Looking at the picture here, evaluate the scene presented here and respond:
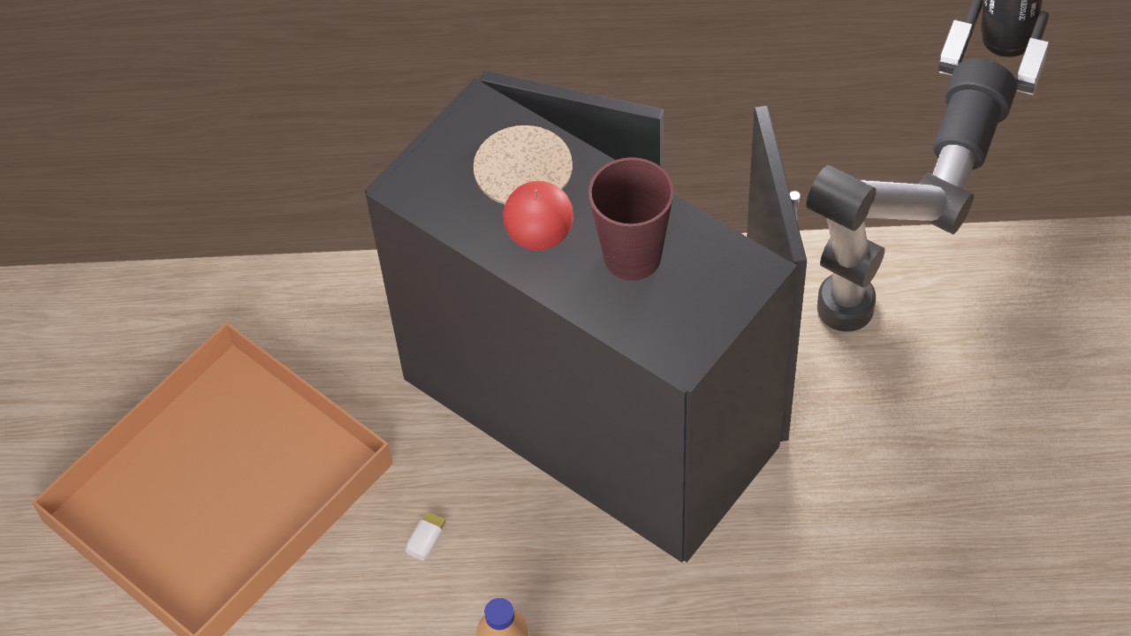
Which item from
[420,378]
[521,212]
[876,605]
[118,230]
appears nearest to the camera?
[521,212]

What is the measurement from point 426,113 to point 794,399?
1615 mm

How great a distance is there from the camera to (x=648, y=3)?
13.025ft

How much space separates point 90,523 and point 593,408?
62.1 centimetres

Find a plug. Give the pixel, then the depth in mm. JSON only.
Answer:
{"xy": [425, 536], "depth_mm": 2301}

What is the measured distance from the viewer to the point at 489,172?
212.4cm

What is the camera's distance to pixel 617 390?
2.072 m

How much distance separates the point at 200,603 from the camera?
228.4 centimetres

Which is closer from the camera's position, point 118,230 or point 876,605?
point 876,605

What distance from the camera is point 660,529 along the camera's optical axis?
226.0cm

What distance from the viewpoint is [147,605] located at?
2.266 meters

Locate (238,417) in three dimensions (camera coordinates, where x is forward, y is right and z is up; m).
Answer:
(2.411, -0.384, -0.117)

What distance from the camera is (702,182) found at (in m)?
3.735

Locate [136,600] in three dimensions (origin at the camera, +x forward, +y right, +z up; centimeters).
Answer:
(228.8, -47.8, -31.4)

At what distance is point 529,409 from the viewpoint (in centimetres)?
225.3

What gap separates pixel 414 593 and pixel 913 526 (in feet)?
1.843

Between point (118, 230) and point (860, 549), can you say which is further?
point (118, 230)

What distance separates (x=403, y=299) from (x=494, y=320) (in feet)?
0.517

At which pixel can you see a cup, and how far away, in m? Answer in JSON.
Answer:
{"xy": [631, 203], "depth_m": 2.040}
